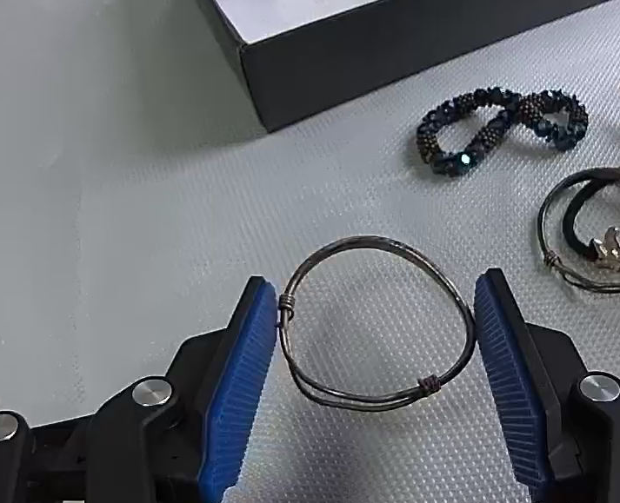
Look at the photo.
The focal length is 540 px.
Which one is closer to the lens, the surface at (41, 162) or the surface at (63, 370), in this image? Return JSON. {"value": "surface at (63, 370)"}
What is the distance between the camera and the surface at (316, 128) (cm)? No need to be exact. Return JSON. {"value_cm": 20}
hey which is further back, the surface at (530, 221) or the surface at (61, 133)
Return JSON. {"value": "surface at (61, 133)"}
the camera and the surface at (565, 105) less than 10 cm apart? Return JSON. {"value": false}
